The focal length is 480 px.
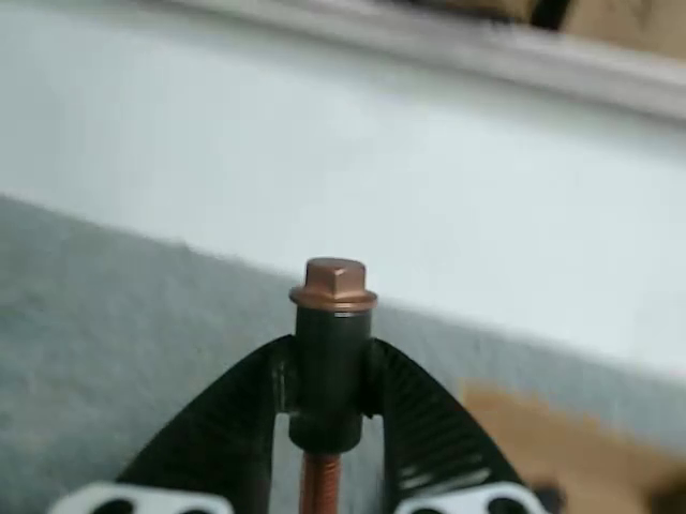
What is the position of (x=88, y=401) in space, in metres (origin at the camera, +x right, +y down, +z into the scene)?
(-0.156, 0.084, 0.284)

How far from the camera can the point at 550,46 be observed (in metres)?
0.360

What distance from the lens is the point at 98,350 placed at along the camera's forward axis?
1.071ft

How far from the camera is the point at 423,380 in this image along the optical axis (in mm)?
113

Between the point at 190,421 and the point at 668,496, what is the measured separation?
1.053 feet

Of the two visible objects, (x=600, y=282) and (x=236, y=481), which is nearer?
(x=236, y=481)

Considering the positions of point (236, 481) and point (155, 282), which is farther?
point (155, 282)

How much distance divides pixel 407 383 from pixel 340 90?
0.360 m

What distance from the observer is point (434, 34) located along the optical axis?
37.5 cm

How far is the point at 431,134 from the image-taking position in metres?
0.425

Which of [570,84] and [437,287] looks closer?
[570,84]

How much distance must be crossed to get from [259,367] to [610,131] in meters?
0.392

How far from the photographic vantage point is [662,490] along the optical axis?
0.294 metres

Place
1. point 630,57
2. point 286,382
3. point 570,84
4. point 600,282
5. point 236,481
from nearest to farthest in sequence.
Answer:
point 236,481, point 286,382, point 570,84, point 630,57, point 600,282

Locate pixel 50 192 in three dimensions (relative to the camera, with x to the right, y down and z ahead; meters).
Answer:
(-0.317, -0.068, 0.506)

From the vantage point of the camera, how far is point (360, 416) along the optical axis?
12.9 centimetres

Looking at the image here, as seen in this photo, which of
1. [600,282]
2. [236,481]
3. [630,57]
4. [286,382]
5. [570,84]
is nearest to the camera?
[236,481]

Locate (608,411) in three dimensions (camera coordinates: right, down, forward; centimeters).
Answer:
(20.3, 12.4, 39.0)

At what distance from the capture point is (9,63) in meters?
0.468

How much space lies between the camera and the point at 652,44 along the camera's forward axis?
1.312ft

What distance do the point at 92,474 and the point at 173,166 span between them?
0.310 meters

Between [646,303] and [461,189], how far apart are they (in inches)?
7.94

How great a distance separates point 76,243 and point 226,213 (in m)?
0.140
